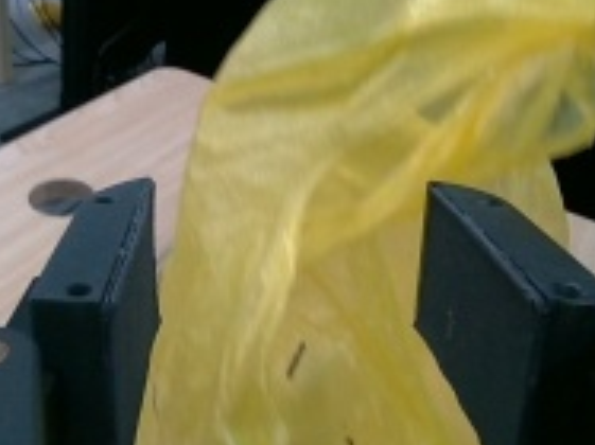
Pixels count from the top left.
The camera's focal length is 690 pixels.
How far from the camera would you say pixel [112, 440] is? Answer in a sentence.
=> I'd estimate 2.9 in.
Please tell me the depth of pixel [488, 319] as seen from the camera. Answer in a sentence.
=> I'd say 3.3 in.
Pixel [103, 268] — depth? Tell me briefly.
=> Approximately 3.1 in.
